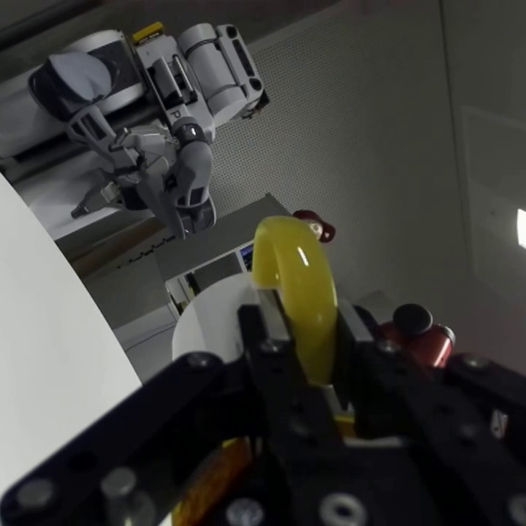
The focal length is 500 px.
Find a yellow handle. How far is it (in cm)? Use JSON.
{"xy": [304, 292], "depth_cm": 15.3}
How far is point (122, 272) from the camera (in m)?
2.672
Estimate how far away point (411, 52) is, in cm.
274.8
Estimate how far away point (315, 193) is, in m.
2.916
